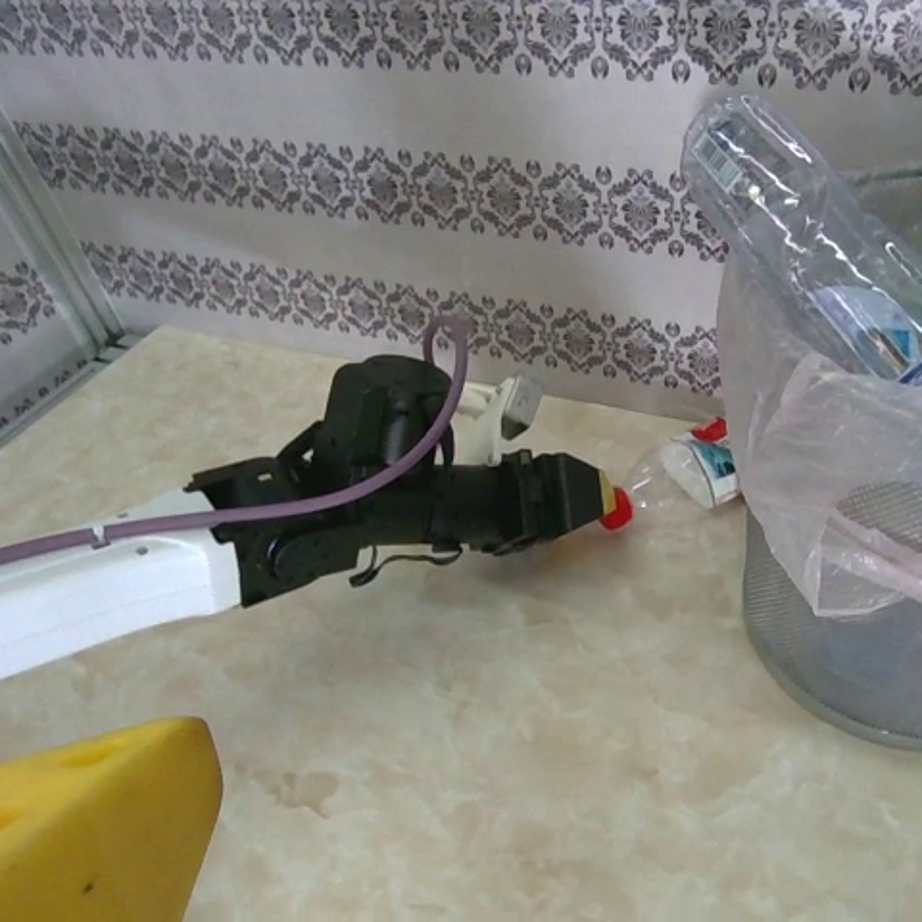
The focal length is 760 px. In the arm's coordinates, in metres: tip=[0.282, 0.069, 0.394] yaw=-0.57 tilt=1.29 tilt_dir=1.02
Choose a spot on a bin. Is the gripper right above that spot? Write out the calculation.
Bin: pixel (919, 654)
Where the gripper would land: below the picture
Gap right in the picture ≈ 0.171 m
Gap up in the picture ≈ 0.189 m
Picture right, in the arm's axes = (cos(yaw), sin(yaw)) = (cos(-0.57), sin(-0.57)) = (0.842, -0.540)
Picture up, in the arm's axes = (-sin(yaw), cos(yaw)) = (0.540, 0.842)
Move = gap right × picture right + gap up × picture up = 0.171 × (0.842, -0.540) + 0.189 × (0.540, 0.842) = (0.246, 0.067) m
Goal = tip + move = (0.282, 0.069) + (0.246, 0.067) = (0.528, 0.136) m
Length of the move = √(0.246² + 0.067²) = 0.255 m
Lined up (within 0.02 m)? 0.255 ≥ 0.02, so no
